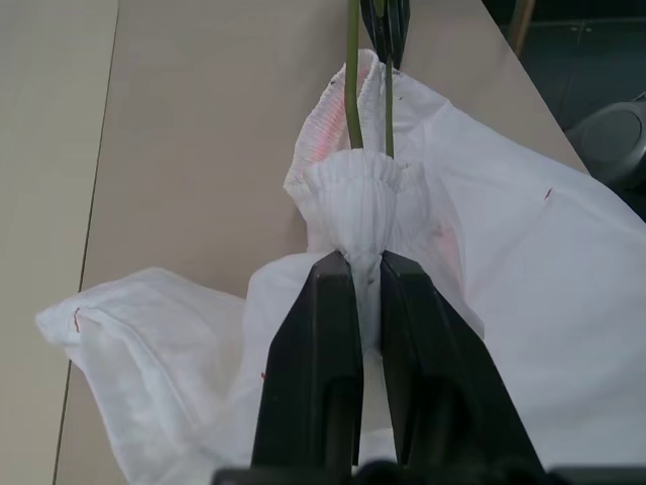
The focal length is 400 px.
Input: Estimate the distance between the camera and the surface at (x=545, y=143). Use centimeters.
Output: 27.7
Input: Which sits closer to the camera, the surface at (x=523, y=301) or the surface at (x=116, y=232), in this frame?
Output: surface at (x=523, y=301)
Input: How much farther from the viewer is the surface at (x=142, y=251) than the surface at (x=562, y=321)? Use centimeters.
Output: 8.1
Input: How far away does the surface at (x=94, y=263) sit from the point where this was shot? Use centimeters.
Output: 31.1
Input: What's the camera's distance to the surface at (x=88, y=326)? Use centimeters.
Output: 20.7
